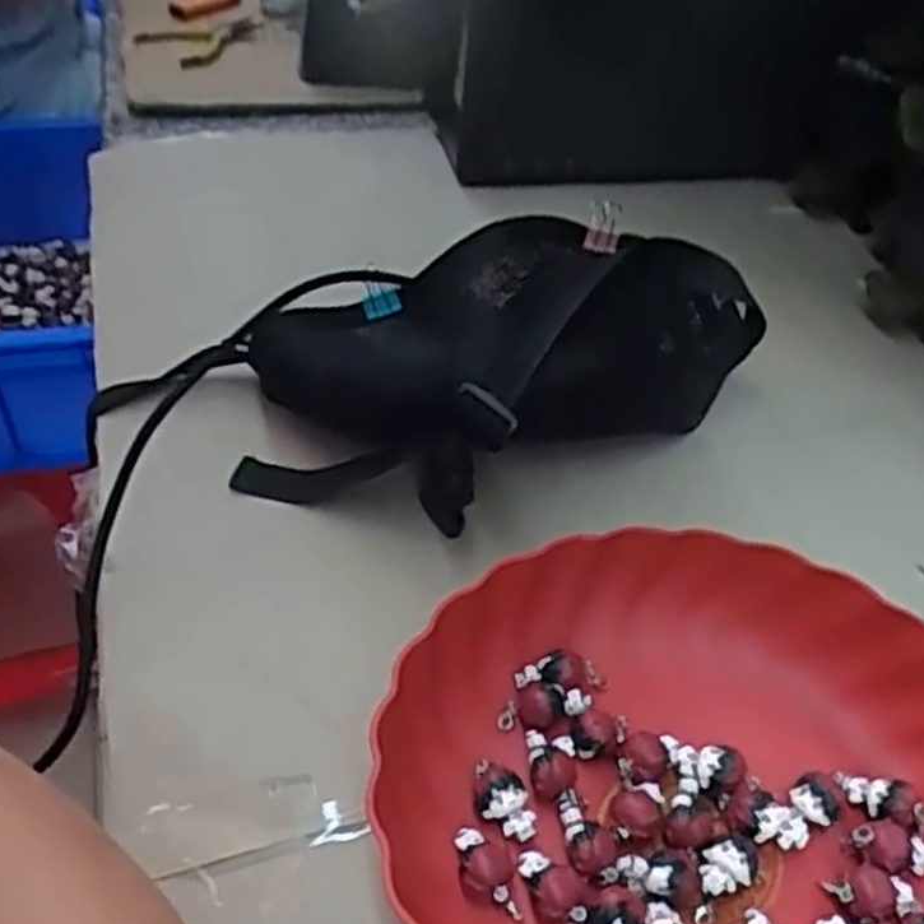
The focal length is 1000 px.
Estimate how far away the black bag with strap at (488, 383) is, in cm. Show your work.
Edge pixels: (229, 484), (744, 279)
True span ≈ 30.0 cm
Span in the image = √((744 − 229)² + (484 − 279)²) = 554 px
Depth = focal length × true span / span in the image = 1000 × 30.0 / 554 = 54.2 cm
